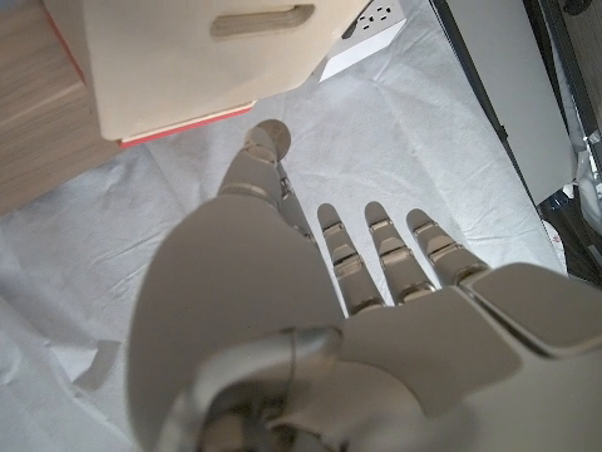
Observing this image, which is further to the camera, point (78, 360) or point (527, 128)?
point (527, 128)

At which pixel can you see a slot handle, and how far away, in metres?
(265, 20), 0.144 metres

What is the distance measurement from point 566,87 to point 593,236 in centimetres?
61.3

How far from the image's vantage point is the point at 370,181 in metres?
0.489

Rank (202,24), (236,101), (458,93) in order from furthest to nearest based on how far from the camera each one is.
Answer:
(458,93) > (236,101) > (202,24)

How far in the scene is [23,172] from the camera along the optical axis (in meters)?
0.350

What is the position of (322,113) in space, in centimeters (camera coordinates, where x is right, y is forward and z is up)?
(3.8, 47.5, 17.3)

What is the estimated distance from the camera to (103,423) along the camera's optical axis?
438 mm

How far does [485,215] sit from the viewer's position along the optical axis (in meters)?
0.504

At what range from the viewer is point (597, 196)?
1.122 metres

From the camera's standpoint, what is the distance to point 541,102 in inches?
40.97

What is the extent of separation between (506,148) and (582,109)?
92.0 cm

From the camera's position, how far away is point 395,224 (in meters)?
0.497

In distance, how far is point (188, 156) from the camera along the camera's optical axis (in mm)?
453

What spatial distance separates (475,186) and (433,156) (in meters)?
0.097

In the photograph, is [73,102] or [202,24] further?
[73,102]

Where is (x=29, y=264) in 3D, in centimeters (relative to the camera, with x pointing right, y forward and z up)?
(-41.1, 43.7, -5.4)

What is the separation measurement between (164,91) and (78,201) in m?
0.413
